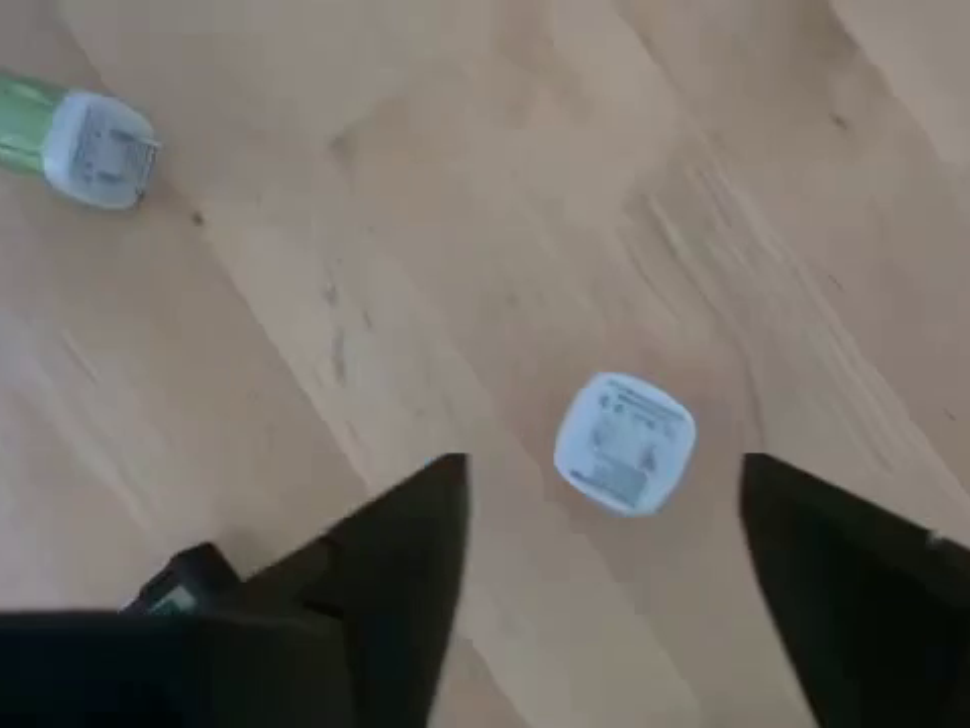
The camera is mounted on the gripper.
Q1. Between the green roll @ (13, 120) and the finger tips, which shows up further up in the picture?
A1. The green roll @ (13, 120)

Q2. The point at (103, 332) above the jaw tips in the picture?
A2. Yes

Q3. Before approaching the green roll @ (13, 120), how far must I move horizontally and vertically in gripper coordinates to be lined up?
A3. Left 14.2 cm; up 5.7 cm

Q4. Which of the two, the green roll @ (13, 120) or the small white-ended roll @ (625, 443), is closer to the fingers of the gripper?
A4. The small white-ended roll

